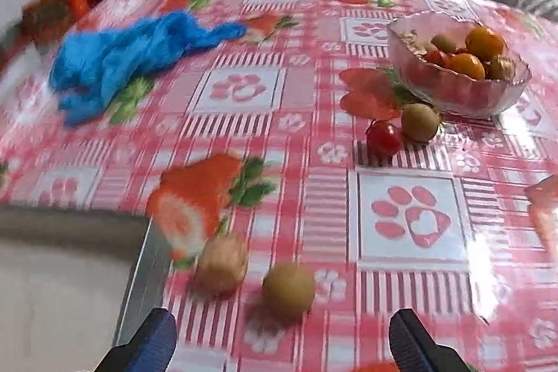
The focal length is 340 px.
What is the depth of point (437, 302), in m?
0.162
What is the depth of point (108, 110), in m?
0.276
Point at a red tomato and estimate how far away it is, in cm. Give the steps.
Pixel: (384, 138)
Edge pixels: (368, 127), (399, 150)
Span in the image = √((399 − 368)² + (150 − 127)²) = 39 px
Real span ≈ 2.5 cm
Depth = focal length × real span / span in the image = 340 × 2.5 / 39 = 21.8 cm
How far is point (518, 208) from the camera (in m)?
0.188
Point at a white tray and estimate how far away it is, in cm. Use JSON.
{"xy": [29, 294], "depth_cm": 17.4}
